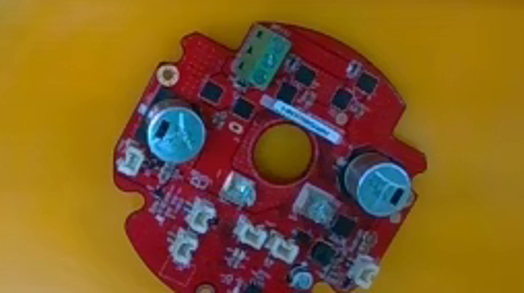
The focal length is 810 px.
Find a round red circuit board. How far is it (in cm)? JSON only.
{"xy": [205, 215], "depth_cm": 24.5}
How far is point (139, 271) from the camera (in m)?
0.267
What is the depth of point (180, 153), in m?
0.225
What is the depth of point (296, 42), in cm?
23.7
